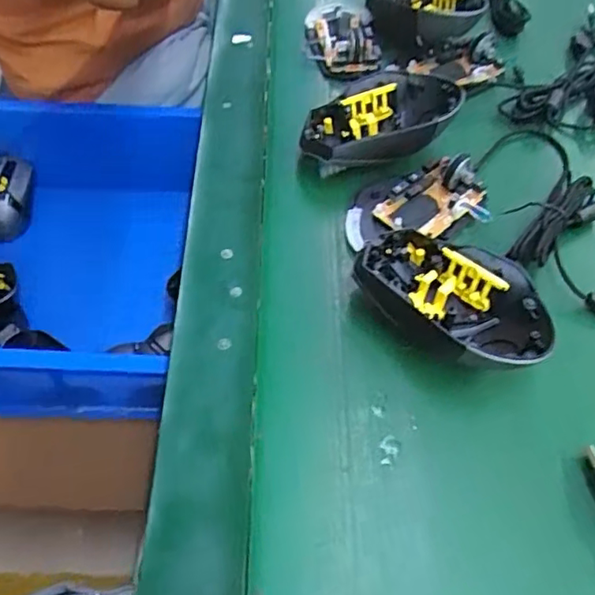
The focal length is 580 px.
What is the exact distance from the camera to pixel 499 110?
472 mm

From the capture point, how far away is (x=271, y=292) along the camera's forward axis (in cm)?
37.5

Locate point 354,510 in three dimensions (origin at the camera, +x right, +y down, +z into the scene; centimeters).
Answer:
(3.0, 11.1, 30.1)

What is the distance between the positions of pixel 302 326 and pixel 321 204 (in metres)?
0.105

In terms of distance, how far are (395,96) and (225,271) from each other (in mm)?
191

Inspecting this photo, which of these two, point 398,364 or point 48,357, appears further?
point 48,357

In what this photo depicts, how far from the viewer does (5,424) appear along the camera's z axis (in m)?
0.696

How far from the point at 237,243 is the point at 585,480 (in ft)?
0.819

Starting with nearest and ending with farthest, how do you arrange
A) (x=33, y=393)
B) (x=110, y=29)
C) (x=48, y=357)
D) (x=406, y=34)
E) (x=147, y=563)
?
(x=147, y=563) → (x=406, y=34) → (x=48, y=357) → (x=33, y=393) → (x=110, y=29)

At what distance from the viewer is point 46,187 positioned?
0.827 meters

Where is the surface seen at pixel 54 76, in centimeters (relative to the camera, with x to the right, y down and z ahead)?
(-32.9, -29.9, 78.4)

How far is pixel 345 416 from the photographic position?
331 mm

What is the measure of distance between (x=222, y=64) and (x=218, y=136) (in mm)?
91

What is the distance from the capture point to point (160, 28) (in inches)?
29.50

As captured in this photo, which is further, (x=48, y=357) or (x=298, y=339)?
(x=48, y=357)

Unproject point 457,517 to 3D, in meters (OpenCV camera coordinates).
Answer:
(0.083, 0.114, 0.301)

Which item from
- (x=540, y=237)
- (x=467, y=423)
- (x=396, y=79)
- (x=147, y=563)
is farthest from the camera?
(x=396, y=79)

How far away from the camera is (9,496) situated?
0.755 metres

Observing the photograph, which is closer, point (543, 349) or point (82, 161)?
point (543, 349)

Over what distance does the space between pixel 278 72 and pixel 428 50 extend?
0.417ft

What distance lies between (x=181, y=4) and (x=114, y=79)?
14.0 cm

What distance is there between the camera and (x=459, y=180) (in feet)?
1.320

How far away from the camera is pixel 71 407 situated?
2.149 feet
